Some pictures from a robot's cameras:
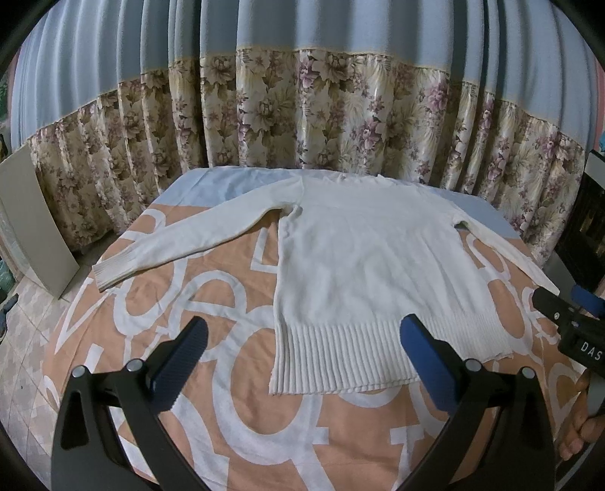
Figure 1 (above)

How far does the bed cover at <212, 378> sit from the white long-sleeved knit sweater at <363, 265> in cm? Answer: 27.5 centimeters
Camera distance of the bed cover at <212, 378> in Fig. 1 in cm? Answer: 21.6 centimeters
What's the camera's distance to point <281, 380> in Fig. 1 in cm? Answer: 22.1 centimeters
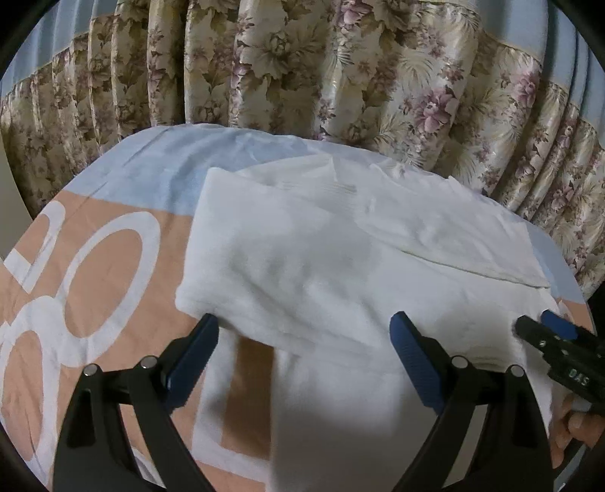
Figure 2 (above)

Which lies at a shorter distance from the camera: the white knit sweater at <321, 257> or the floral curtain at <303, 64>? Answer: the white knit sweater
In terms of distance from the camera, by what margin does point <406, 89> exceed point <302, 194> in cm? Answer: 19.7 centimeters
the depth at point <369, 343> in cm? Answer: 13.2 centimeters
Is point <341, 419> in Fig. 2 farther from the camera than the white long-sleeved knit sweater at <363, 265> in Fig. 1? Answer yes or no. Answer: no
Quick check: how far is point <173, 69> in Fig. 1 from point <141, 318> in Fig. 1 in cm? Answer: 85.5 centimeters
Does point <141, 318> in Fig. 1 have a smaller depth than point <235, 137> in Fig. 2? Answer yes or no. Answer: yes
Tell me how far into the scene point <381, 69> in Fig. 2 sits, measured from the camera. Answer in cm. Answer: 42.2 centimeters
